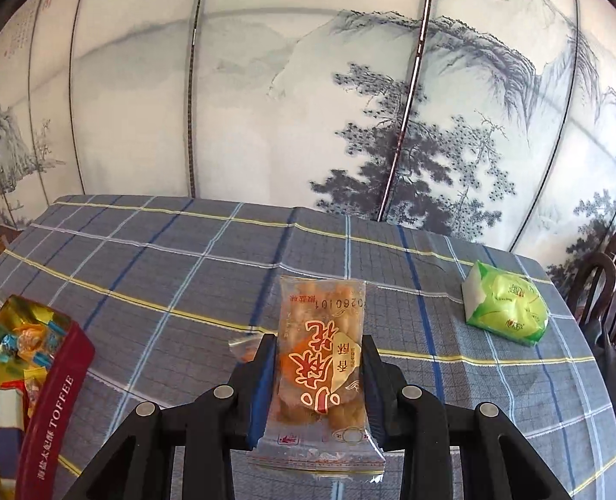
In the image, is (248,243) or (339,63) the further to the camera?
(339,63)

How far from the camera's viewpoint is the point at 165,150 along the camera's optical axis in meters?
0.604

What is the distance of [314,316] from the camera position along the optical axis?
4.68 inches

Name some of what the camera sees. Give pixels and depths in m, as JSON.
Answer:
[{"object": "green packet", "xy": [507, 308], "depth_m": 0.273}]

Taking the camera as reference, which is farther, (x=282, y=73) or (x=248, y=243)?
(x=282, y=73)

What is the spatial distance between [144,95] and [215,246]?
0.511 m

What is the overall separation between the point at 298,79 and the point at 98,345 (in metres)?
0.581

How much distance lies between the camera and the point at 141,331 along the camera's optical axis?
24.7 cm

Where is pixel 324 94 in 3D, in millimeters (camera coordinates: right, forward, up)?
(32, 497, 335)

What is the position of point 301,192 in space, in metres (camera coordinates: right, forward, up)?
(-0.015, 0.640, 0.141)

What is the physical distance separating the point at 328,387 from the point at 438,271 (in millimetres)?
364

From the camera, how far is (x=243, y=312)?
0.952ft

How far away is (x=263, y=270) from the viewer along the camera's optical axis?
1.158 feet

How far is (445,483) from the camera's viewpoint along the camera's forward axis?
3.4 centimetres

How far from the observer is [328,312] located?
0.120 meters

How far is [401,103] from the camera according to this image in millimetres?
481

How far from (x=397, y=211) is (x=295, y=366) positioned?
1.959 feet

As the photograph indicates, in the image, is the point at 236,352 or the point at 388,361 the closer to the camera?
the point at 236,352
